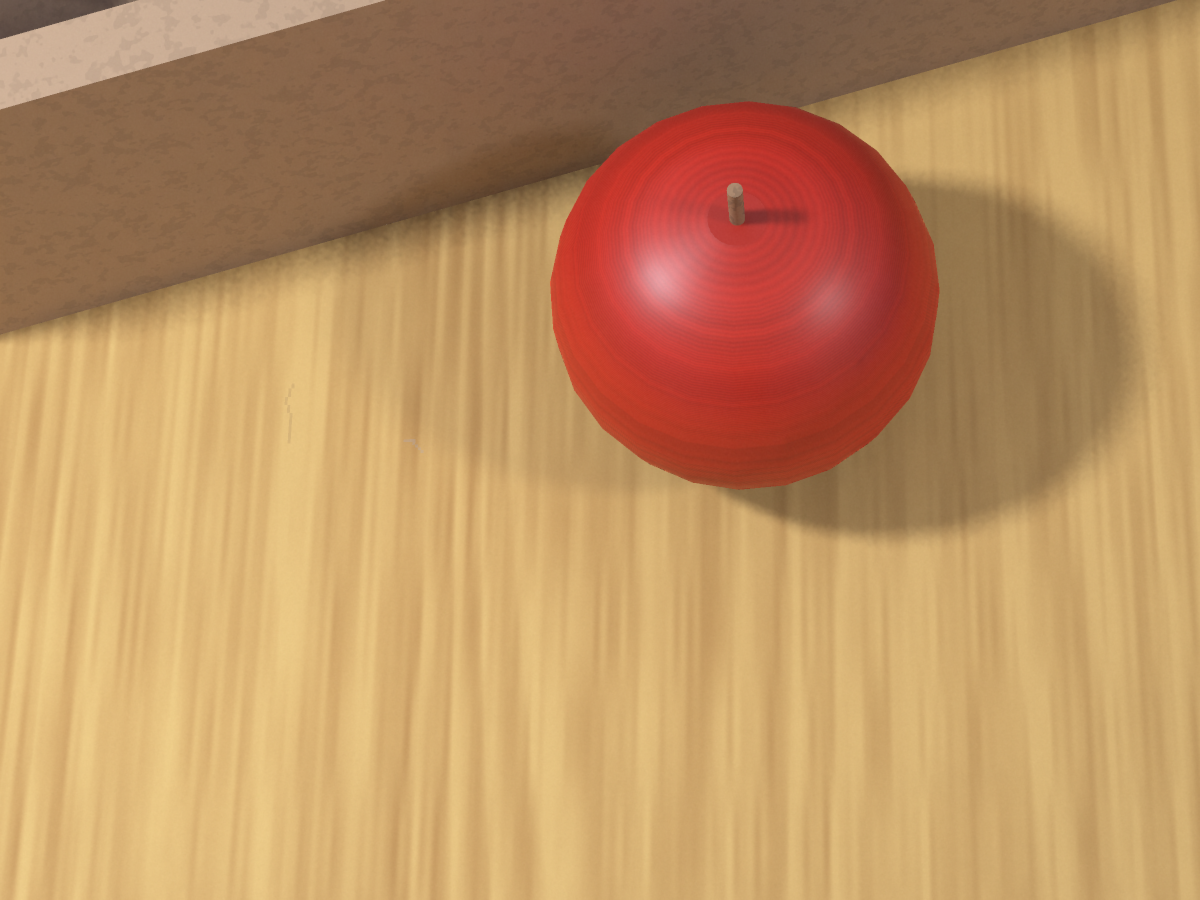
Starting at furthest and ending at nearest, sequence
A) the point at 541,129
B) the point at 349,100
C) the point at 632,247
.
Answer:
the point at 541,129 → the point at 349,100 → the point at 632,247

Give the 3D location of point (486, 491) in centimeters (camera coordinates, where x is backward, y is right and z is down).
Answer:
(-42.5, -2.1, 0.8)

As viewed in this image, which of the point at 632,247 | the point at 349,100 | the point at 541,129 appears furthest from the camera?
the point at 541,129

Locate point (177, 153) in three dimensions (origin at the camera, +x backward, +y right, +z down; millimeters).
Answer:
(-401, -73, -51)

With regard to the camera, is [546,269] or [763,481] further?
[546,269]

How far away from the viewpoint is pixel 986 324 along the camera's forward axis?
42.7 cm

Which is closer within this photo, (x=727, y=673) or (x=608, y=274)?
(x=608, y=274)

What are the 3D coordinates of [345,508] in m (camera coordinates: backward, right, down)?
(-0.426, -0.047, 0.011)

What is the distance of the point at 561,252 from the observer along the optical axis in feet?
1.284

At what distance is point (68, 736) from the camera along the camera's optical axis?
1.365ft

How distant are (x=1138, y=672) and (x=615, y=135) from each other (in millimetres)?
137

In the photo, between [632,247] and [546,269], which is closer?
[632,247]

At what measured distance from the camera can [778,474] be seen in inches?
15.30

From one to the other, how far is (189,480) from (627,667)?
8.9 centimetres

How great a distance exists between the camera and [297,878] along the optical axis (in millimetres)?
403

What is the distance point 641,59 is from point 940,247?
0.067 m

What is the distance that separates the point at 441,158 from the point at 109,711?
0.383 feet

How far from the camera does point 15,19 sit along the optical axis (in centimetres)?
46.5

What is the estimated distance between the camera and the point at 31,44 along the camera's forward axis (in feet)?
1.241

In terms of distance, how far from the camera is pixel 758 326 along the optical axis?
0.369 m

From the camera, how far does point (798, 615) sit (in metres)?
0.411

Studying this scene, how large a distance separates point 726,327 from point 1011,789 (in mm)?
96

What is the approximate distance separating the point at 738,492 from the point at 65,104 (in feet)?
0.444
